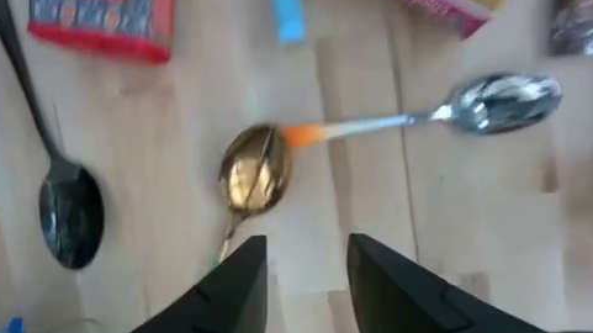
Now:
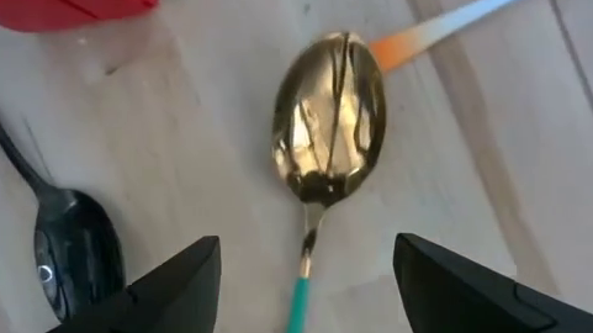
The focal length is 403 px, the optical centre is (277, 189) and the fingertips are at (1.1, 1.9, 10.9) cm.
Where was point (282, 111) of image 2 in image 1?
[226, 164]
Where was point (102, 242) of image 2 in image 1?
[95, 207]
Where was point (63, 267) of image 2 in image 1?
[63, 217]
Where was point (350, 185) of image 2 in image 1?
[258, 211]
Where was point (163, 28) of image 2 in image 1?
[168, 77]
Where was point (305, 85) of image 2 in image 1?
[244, 151]
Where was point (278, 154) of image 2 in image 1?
[220, 183]
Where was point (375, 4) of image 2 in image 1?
[303, 104]
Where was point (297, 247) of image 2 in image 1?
[220, 236]
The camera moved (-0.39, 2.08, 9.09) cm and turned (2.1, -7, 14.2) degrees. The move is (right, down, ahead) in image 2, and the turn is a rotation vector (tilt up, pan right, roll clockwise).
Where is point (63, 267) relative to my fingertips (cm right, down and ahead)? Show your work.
Same point in image 1: (63, 217)
Lens distortion: small
Without the rotation = (63, 217) rotated by (-2.1, 7, -14.2) degrees = (135, 273)
Disparity in x = 135 - 63 = 72 px
Pixels from centre = 135 - 277 = -142 px
Depth = (focal length * move right - pixels from centre * move ahead) / disparity = (403 * (-0.39) - (-142) * 9.09) / 72 = (-157.17 - (-1290.78)) / 72 = 1133.61 / 72 = 15.7 cm
Right of the camera = (x - centre x) * depth / focal length = (63 - 277) * 15.7 / 403 = -8.3 cm
Down from the camera = (y - centre y) * depth / focal length = (267 - 189) * 15.7 / 403 = 3.0 cm
Offset = (right, down, depth) - fingertips = (-8.3, 3.0, 15.7) - (1.1, 1.9, 10.9) = (-9.4, 1.1, 4.8) cm
Between the fingers? no
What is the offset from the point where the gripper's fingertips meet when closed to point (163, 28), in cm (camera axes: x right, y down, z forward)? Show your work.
Same point in image 1: (168, 77)
Lens distortion: small
Without the rotation = (168, 77) rotated by (-2.1, 7, -14.2) degrees = (198, 119)
Disparity in y = 119 - 28 = 91 px
Pixels from centre = 119 - 189 = -70 px
Depth = (focal length * move down - pixels from centre * move ahead) / disparity = (403 * 2.08 - (-70) * 9.09) / 91 = (838.24 - (-636.3)) / 91 = 1474.54 / 91 = 16.2 cm
Right of the camera = (x - centre x) * depth / focal length = (163 - 277) * 16.2 / 403 = -4.6 cm
Down from the camera = (y - centre y) * depth / focal length = (28 - 189) * 16.2 / 403 = -6.5 cm
Offset = (right, down, depth) - fingertips = (-4.6, -6.5, 16.2) - (1.1, 1.9, 10.9) = (-5.7, -8.4, 5.3) cm
Between the fingers? no
